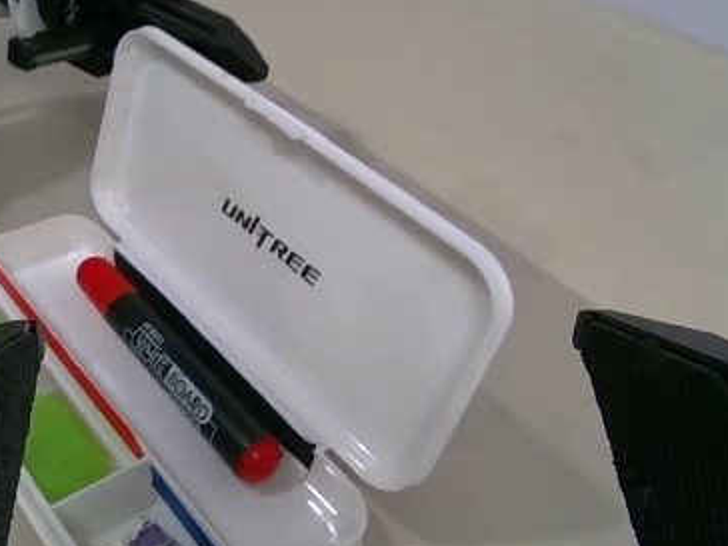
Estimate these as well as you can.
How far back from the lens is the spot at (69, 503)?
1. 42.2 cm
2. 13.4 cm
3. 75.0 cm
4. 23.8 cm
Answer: 4
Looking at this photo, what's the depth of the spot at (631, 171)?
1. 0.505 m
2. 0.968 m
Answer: 1
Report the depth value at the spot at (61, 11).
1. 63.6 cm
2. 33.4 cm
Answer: 2
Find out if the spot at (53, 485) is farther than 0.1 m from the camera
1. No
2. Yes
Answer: 2
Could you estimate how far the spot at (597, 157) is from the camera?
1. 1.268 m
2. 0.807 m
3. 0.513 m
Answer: 3
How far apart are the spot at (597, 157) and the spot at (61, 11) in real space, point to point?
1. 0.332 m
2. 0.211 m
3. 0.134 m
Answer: 1
